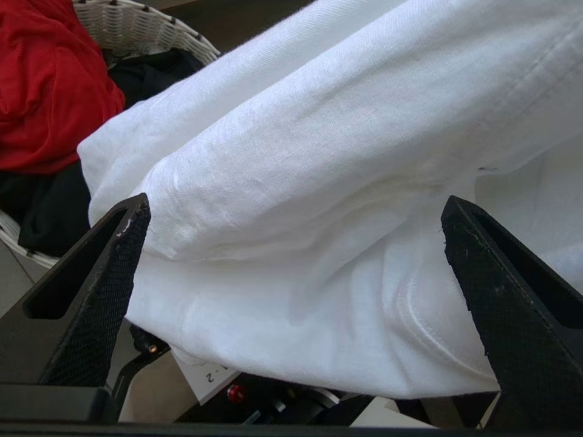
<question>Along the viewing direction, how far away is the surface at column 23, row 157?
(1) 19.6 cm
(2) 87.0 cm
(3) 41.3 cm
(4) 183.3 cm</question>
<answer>3</answer>
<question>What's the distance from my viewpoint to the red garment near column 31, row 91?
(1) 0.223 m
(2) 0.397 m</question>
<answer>2</answer>
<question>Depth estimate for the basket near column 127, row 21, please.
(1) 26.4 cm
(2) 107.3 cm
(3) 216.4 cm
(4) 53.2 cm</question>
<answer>4</answer>
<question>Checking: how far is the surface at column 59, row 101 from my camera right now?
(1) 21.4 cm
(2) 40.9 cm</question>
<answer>2</answer>
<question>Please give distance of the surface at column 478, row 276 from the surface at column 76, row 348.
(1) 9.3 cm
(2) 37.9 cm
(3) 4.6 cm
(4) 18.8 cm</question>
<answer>1</answer>
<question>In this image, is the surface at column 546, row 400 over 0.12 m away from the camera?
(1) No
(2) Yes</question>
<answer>1</answer>
